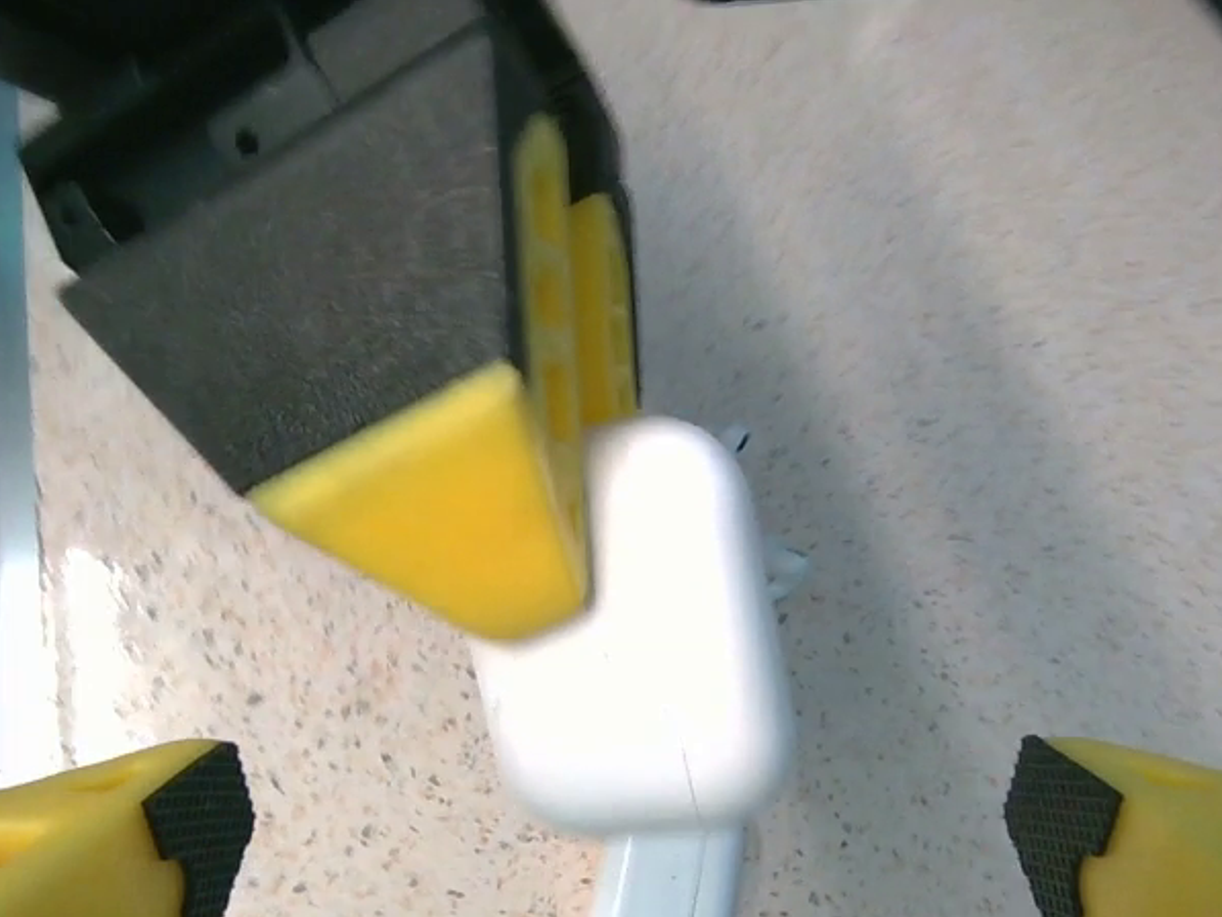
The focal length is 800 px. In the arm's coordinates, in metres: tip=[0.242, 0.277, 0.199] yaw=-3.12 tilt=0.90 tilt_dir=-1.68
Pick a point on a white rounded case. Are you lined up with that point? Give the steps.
White rounded case: pixel (643, 680)
Where the gripper would land if it went straight down: (607, 789)
Offset right in the picture ≈ 0.003 m
Offset up in the picture ≈ 0.013 m
Picture right, in the arm's axes = (cos(yaw), sin(yaw)) = (cos(-3.12), sin(-3.12)) = (-1.000, -0.022)
Picture up, in the arm's axes = (-sin(yaw), cos(yaw)) = (0.022, -1.000)
Move = offset right · picture right + offset up · picture up = 0.003 · (-1.000, -0.022) + 0.013 · (0.022, -1.000) = (-0.003, -0.013) m
Target = tip + move = (0.242, 0.277) + (-0.003, -0.013) = (0.239, 0.264) m
Length of the move = √((-0.003)² + (-0.013)²) = 0.013 m
Lined up (within 0.02 m)? 0.013 < 0.02, so yes
